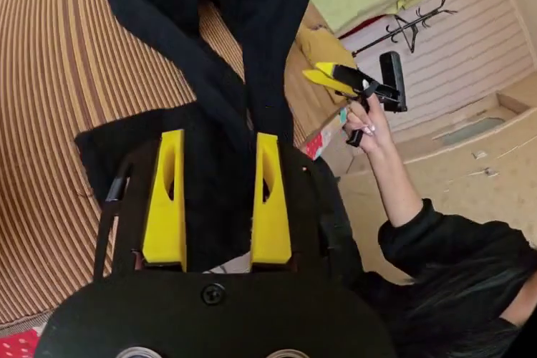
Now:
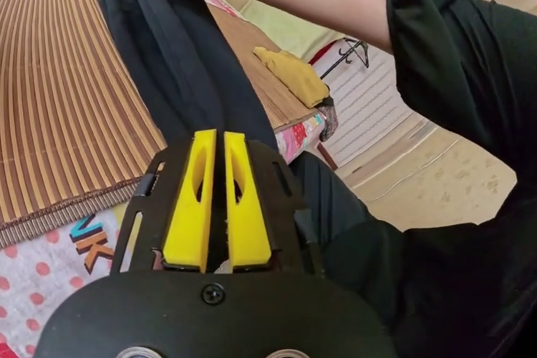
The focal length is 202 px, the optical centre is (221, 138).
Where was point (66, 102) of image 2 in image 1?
[76, 165]
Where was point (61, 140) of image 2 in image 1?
[78, 207]
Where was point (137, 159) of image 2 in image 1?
hidden
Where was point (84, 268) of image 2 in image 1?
hidden
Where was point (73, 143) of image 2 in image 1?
[88, 209]
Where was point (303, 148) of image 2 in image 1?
[316, 149]
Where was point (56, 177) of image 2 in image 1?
[80, 240]
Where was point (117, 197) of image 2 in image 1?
hidden
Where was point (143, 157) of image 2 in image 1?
hidden
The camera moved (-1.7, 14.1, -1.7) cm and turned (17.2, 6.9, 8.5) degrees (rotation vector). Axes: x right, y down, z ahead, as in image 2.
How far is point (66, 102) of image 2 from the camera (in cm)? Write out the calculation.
Match in image 1: (76, 165)
Lens distortion: too large to triangulate
Depth by eye ≈ 16.5 cm
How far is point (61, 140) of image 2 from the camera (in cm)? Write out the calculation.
Match in image 1: (78, 207)
Lens distortion: too large to triangulate
Depth by eye ≈ 14.2 cm
